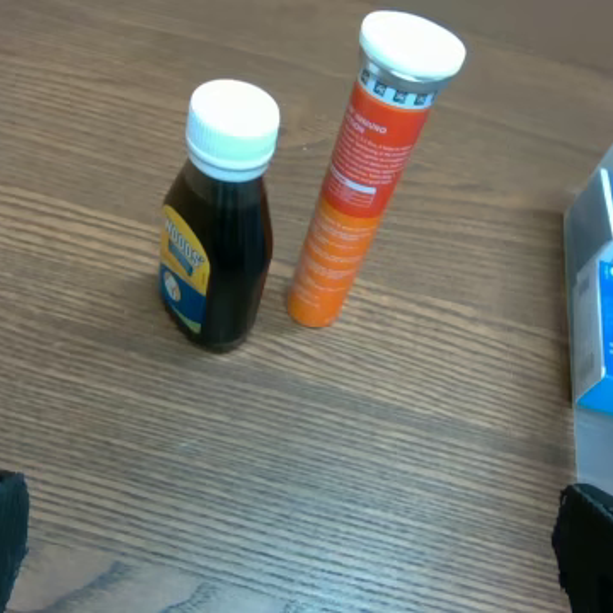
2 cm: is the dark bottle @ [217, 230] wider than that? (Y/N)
Y
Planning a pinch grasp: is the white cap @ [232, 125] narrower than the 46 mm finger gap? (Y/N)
Y
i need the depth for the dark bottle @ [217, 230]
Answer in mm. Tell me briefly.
The distance from the camera to the dark bottle @ [217, 230] is 199 mm.
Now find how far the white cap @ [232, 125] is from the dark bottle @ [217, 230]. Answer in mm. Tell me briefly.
The dark bottle @ [217, 230] and the white cap @ [232, 125] sit about 40 mm from each other.
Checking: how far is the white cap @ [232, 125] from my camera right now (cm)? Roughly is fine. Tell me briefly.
The camera is separated from the white cap @ [232, 125] by 17 cm.
